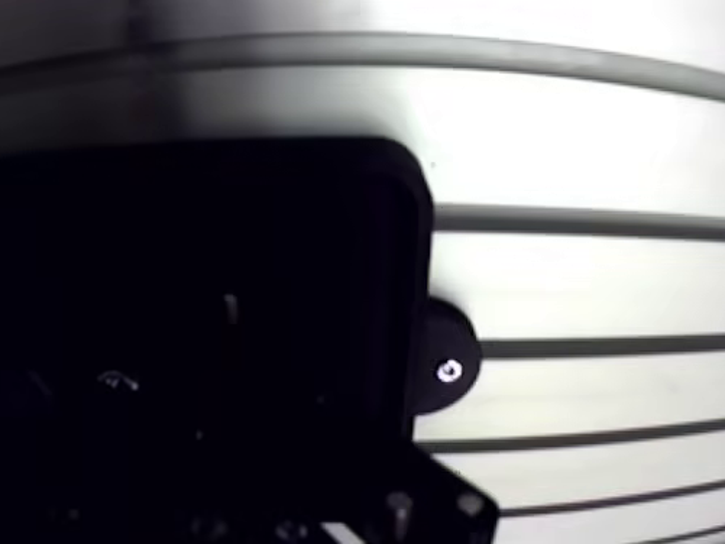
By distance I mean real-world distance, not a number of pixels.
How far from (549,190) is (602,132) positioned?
25 mm

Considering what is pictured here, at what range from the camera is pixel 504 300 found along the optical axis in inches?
7.13

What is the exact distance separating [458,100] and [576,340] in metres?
0.100

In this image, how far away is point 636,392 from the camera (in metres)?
0.204

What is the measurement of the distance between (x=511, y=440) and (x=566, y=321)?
0.202ft

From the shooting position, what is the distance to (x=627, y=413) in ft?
0.688

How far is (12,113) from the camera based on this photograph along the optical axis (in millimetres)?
144

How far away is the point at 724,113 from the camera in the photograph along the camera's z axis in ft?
0.485

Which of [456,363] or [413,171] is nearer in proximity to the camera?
[413,171]

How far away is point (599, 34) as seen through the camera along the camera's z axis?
13.8 cm

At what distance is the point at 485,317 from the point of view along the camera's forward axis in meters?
0.185

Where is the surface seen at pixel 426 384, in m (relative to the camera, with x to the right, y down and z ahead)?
(0.021, 0.037, 0.183)

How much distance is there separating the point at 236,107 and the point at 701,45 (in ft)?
0.466

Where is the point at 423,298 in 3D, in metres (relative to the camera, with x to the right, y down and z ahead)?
(0.017, 0.008, 0.158)

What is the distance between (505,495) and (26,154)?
0.237 meters

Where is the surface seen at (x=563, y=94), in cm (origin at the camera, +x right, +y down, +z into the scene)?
(5.8, -5.1, 14.7)

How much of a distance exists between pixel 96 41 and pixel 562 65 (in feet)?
0.440

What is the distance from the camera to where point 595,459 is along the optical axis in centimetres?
22.4

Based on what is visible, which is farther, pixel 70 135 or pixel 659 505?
pixel 659 505

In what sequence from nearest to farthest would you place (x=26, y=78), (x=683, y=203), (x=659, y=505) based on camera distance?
(x=26, y=78)
(x=683, y=203)
(x=659, y=505)

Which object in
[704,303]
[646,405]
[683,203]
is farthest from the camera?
[646,405]

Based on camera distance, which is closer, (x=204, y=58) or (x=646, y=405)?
(x=204, y=58)

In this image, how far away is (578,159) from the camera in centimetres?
15.7
